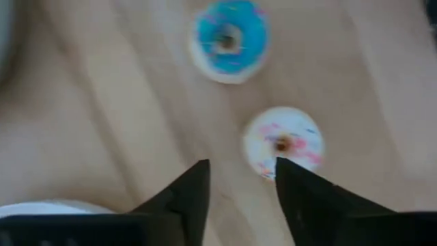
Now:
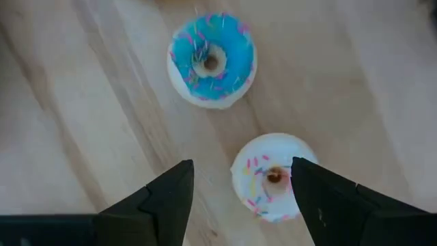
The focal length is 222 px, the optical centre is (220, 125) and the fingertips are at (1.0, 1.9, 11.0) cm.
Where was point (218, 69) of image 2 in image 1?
[235, 47]
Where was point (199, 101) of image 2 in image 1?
[217, 75]
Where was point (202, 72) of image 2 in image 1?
[221, 50]
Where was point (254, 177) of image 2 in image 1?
[263, 144]
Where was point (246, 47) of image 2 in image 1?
[261, 28]
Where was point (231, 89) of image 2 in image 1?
[246, 65]
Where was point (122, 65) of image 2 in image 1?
[147, 42]
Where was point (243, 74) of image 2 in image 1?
[257, 52]
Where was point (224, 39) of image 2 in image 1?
[241, 20]
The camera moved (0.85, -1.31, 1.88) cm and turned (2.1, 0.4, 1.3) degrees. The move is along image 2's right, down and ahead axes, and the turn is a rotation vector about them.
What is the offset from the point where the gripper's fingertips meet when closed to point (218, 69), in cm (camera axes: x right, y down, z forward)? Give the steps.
Same point in image 1: (235, 47)
Lens distortion: small
Corrected for the turn = (235, 47) rotated by (-2.1, -0.4, -1.3) degrees = (232, 56)
Shift in x = 232 − 218 = 14 px
Pixels from centre = 232 − 220 = 12 px
Depth = (focal length × move right − pixels from centre × move ahead) ÷ shift = (222 × 0.85 − 12 × 1.88) ÷ 14 = (188.7 − 22.56) ÷ 14 = 166.14 ÷ 14 = 11.9 cm
Right of the camera = (x − centre x) × depth ÷ focal length = (218 − 220) × 11.9 ÷ 222 = -0.1 cm
Down from the camera = (y − centre y) × depth ÷ focal length = (69 − 125) × 11.9 ÷ 222 = -3.0 cm
Offset = (right, down, depth) − fingertips = (-0.1, -3.0, 11.9) − (1.0, 1.9, 11.0) = (-1.1, -4.9, 0.9) cm
Between the fingers? no
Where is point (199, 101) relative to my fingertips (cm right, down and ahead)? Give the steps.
Same point in image 1: (217, 75)
Lens distortion: small
Corrected for the turn = (217, 75) rotated by (-2.1, -0.4, -1.3) degrees = (214, 84)
Shift in y = 84 − 101 = -17 px
Pixels from centre = 84 − 125 = -41 px
Depth = (focal length × move down − pixels from centre × move ahead) ÷ shift = (222 × (-1.31) − (-41) × 1.88) ÷ (-17) = (-290.82 − (-77.08)) ÷ (-17) = -213.74 ÷ (-17) = 12.6 cm
Right of the camera = (x − centre x) × depth ÷ focal length = (199 − 220) × 12.6 ÷ 222 = -1.2 cm
Down from the camera = (y − centre y) × depth ÷ focal length = (101 − 125) × 12.6 ÷ 222 = -1.4 cm
Offset = (right, down, depth) − fingertips = (-1.2, -1.4, 12.6) − (1.0, 1.9, 11.0) = (-2.2, -3.3, 1.6) cm
Between the fingers? no
